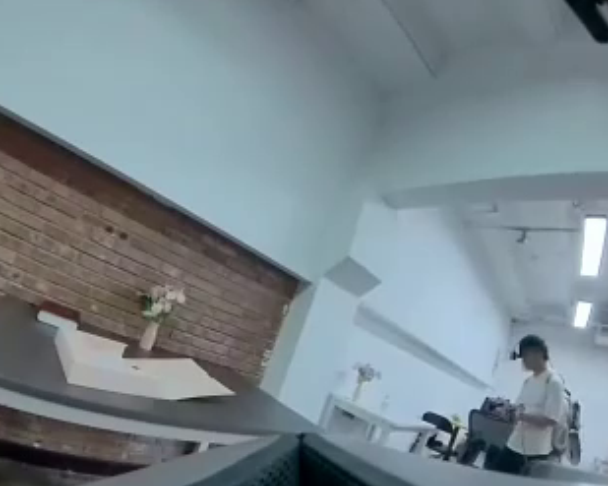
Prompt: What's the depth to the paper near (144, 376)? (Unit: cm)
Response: 66.0 cm

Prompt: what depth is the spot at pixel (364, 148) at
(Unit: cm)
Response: 223.1 cm

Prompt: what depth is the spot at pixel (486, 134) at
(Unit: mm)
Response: 1577 mm

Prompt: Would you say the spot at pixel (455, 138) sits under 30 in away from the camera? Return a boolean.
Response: False

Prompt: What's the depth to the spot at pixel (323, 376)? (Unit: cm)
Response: 178.7 cm

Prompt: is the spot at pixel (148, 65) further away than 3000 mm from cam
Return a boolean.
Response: False

